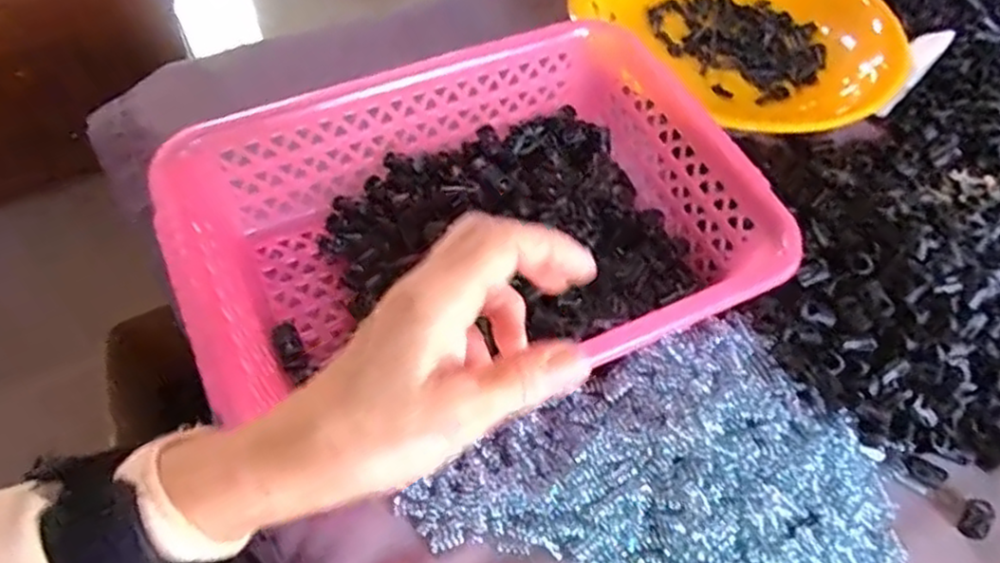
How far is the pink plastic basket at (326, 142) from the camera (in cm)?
40.6
